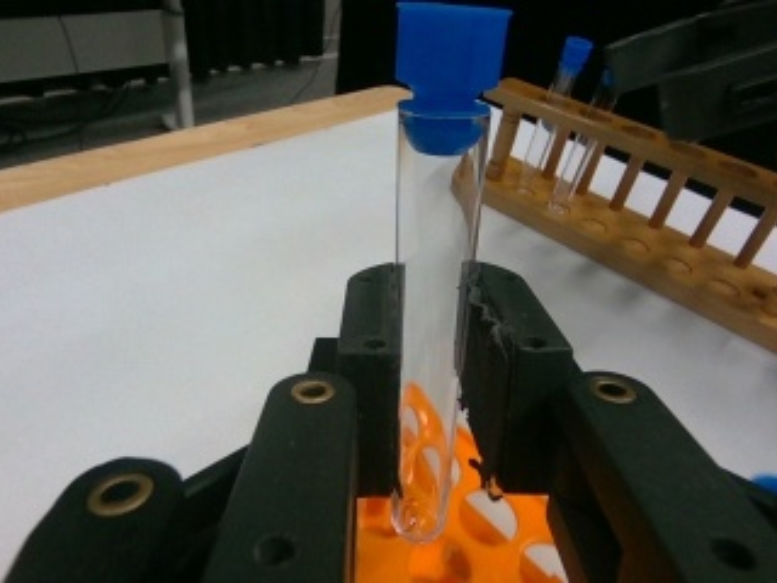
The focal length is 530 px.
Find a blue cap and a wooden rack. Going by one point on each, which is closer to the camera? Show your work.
Blue cap: at (450, 42), depth: about 6.2 cm
Wooden rack: at (746, 297), depth: about 33.0 cm
Depths: 6.2 < 33.0
Closer: blue cap
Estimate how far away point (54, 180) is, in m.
0.399
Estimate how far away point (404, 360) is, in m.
0.085
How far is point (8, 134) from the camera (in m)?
1.664
